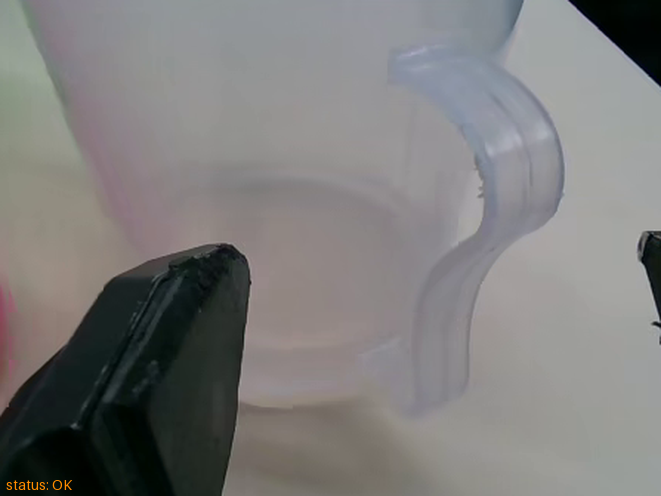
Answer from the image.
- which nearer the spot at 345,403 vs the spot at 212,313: The spot at 212,313
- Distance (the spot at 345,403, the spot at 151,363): 8.7 cm
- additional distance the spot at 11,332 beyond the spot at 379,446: 2.4 cm
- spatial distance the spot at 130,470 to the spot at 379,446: 8.5 cm
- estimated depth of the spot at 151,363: 6.2 cm
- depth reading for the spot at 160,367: 6.2 cm
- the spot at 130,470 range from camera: 5.9 cm
